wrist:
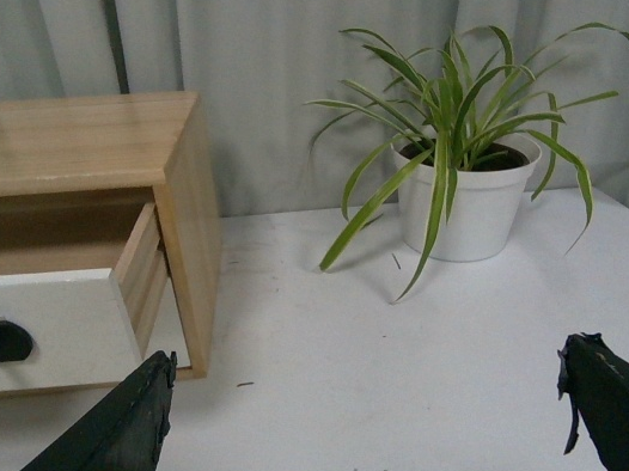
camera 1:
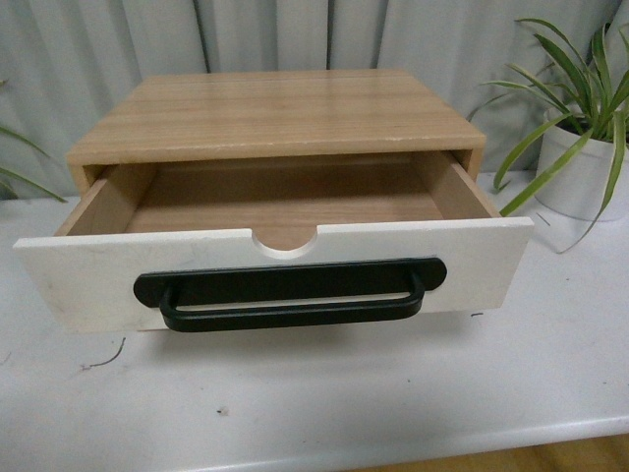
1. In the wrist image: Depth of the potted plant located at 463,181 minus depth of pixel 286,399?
The depth of the potted plant located at 463,181 exceeds that of pixel 286,399 by 0.115 m.
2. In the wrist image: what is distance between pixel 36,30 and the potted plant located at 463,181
The distance separating pixel 36,30 and the potted plant located at 463,181 is roughly 0.523 m.
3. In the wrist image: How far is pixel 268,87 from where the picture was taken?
Pixel 268,87 has a depth from the camera of 0.629 m.
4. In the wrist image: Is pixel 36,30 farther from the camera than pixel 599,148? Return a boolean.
false
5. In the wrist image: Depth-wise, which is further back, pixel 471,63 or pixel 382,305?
Given pixel 471,63 and pixel 382,305, the farther one from the lens is pixel 471,63.
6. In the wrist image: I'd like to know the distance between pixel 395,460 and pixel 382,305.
Measured point to point, pixel 395,460 and pixel 382,305 are 0.198 m apart.
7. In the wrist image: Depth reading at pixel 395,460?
The depth of pixel 395,460 is 0.367 m.
